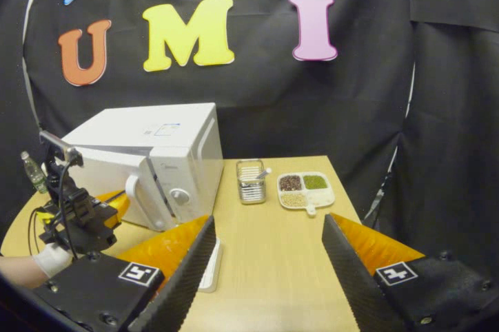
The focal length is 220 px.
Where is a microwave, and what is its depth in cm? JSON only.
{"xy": [150, 149], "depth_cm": 40.6}
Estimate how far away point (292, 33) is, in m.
0.721
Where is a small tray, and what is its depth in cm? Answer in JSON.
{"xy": [300, 198], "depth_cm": 57.2}
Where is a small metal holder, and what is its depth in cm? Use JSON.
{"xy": [251, 185], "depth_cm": 59.4}
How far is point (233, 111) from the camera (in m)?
0.824
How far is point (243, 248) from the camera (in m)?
0.436
